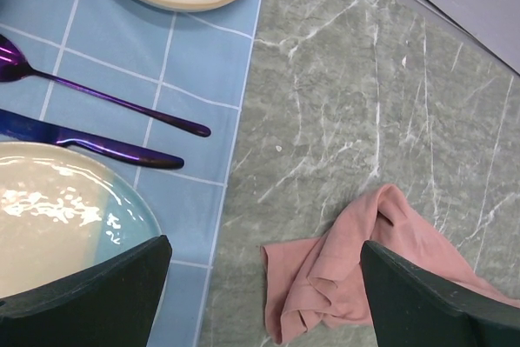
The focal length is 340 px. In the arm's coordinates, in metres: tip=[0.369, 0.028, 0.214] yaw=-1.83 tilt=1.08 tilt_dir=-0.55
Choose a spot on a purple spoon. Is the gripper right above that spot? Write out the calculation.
Purple spoon: pixel (16, 69)
Spot straight below the gripper: (173, 247)
Offset right in the image ≈ -0.131 m
Offset up in the image ≈ 0.137 m
Image right, in the arm's axes = (cos(yaw), sin(yaw)) = (cos(-1.83), sin(-1.83)) = (-0.256, -0.967)
Image up, in the arm's axes = (-sin(yaw), cos(yaw)) = (0.967, -0.256)
Move = offset right × image right + offset up × image up = -0.131 × (-0.256, -0.967) + 0.137 × (0.967, -0.256) = (0.166, 0.092) m
Goal = tip + move = (0.369, 0.028) + (0.166, 0.092) = (0.535, 0.120) m
Length of the move = √(0.166² + 0.092²) = 0.190 m
Lined up (within 0.02 m)? 0.190 ≥ 0.02, so no
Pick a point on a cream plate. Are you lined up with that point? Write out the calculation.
Cream plate: pixel (70, 215)
Spot straight below the gripper: (173, 247)
Offset right in the image ≈ -0.086 m
Offset up in the image ≈ 0.025 m
Image right, in the arm's axes = (cos(yaw), sin(yaw)) = (cos(-1.83), sin(-1.83)) = (-0.256, -0.967)
Image up, in the arm's axes = (-sin(yaw), cos(yaw)) = (0.967, -0.256)
Move = offset right × image right + offset up × image up = -0.086 × (-0.256, -0.967) + 0.025 × (0.967, -0.256) = (0.046, 0.077) m
Goal = tip + move = (0.369, 0.028) + (0.046, 0.077) = (0.415, 0.105) m
Length of the move = √(0.046² + 0.077²) = 0.090 m
Lined up (within 0.02 m)? 0.090 ≥ 0.02, so no
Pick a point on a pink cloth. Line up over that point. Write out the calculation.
Pink cloth: pixel (314, 274)
Spot straight below the gripper: (173, 247)
Offset right in the image ≈ 0.137 m
Offset up in the image ≈ -0.026 m
Image right, in the arm's axes = (cos(yaw), sin(yaw)) = (cos(-1.83), sin(-1.83)) = (-0.256, -0.967)
Image up, in the arm's axes = (-sin(yaw), cos(yaw)) = (0.967, -0.256)
Move = offset right × image right + offset up × image up = 0.137 × (-0.256, -0.967) + (-0.026) × (0.967, -0.256) = (-0.060, -0.126) m
Goal = tip + move = (0.369, 0.028) + (-0.060, -0.126) = (0.309, -0.098) m
Length of the move = √((-0.060)² + (-0.126)²) = 0.140 m
Lined up before the move (within 0.02 m)? 0.140 ≥ 0.02, so no
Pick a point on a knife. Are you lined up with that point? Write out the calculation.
Knife: pixel (18, 126)
Spot straight below the gripper: (173, 247)
Offset right in the image ≈ -0.128 m
Offset up in the image ≈ 0.094 m
Image right, in the arm's axes = (cos(yaw), sin(yaw)) = (cos(-1.83), sin(-1.83)) = (-0.256, -0.967)
Image up, in the arm's axes = (-sin(yaw), cos(yaw)) = (0.967, -0.256)
Move = offset right × image right + offset up × image up = -0.128 × (-0.256, -0.967) + 0.094 × (0.967, -0.256) = (0.124, 0.100) m
Goal = tip + move = (0.369, 0.028) + (0.124, 0.100) = (0.493, 0.128) m
Length of the move = √(0.124² + 0.100²) = 0.159 m
Lined up (within 0.02 m)? 0.159 ≥ 0.02, so no
